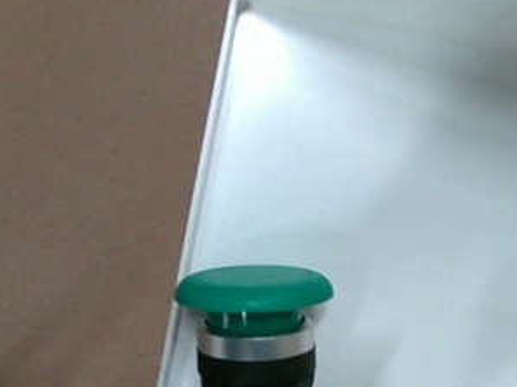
The longest visible dimension of the green-capped button is four centimetres.
The camera is separated from the green-capped button by seventeen centimetres.
